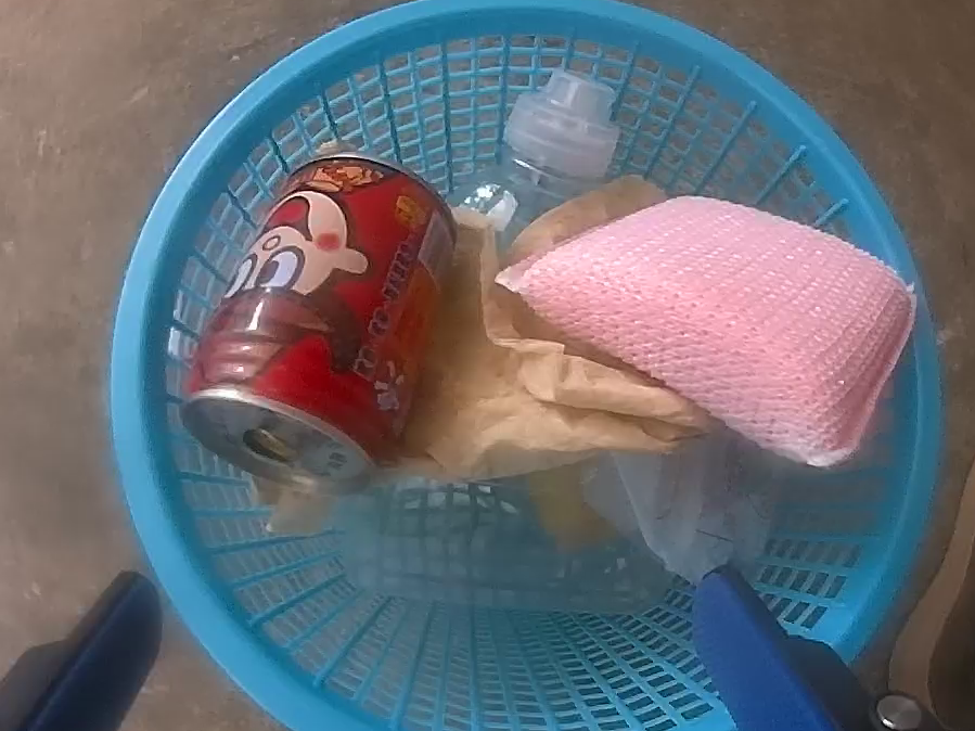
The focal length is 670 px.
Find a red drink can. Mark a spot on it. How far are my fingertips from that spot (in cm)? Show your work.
Where the fingertips would meet: pixel (431, 568), depth ≈ 13.1 cm
Red drink can: pixel (302, 382), depth ≈ 16.1 cm
Forward = object depth - fingertip depth = 16.1 - 13.1 = 3.0 cm
Right of the fingertips ≈ -3.2 cm
Down from the fingertips ≈ -3.8 cm
Distance = √(forward² + right² + down²) = √(3.0² + (-3.2)² + (-3.8)²) = 5.8 cm
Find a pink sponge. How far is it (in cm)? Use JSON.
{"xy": [765, 318], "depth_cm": 14.7}
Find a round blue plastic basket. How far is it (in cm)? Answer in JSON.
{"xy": [482, 705], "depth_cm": 18.2}
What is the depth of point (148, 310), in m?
0.17
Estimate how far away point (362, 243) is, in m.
0.18
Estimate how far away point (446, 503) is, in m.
0.27
